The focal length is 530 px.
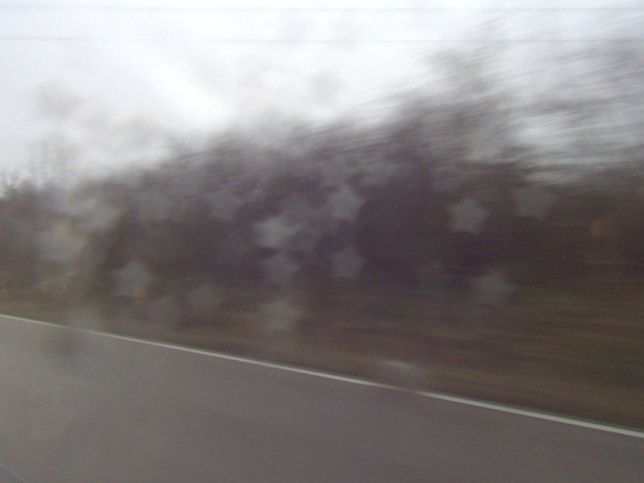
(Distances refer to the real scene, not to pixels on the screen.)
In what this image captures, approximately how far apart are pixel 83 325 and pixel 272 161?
21.0 ft

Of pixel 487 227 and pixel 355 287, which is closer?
pixel 487 227

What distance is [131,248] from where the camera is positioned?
727 inches

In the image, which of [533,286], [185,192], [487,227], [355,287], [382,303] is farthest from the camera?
[185,192]

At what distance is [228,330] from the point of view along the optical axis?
465 inches

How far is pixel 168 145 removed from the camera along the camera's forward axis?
60.4 ft

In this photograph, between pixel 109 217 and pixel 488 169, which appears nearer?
pixel 488 169

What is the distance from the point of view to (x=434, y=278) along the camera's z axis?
1041 centimetres

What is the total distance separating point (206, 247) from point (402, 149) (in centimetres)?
770

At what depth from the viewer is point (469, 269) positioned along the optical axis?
9.95m

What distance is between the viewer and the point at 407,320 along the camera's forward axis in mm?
9861

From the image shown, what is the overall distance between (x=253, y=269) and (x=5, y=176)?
31.0 m

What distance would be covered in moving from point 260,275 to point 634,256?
8.54m

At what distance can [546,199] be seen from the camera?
9.25m

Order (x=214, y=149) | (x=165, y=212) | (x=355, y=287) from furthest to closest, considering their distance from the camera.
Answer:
(x=165, y=212)
(x=214, y=149)
(x=355, y=287)

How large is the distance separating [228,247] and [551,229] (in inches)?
340

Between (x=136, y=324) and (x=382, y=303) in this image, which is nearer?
(x=382, y=303)

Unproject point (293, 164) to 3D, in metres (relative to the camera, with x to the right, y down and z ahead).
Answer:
(-0.73, -1.89, 13.45)

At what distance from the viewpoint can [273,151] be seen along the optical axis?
47.1ft

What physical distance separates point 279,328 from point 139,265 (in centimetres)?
872

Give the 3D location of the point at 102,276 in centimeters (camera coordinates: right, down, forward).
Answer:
(-780, 120, 1859)

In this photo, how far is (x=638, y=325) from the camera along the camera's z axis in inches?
298

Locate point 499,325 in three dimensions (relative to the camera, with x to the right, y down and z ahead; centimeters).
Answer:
(295, 136, 882)
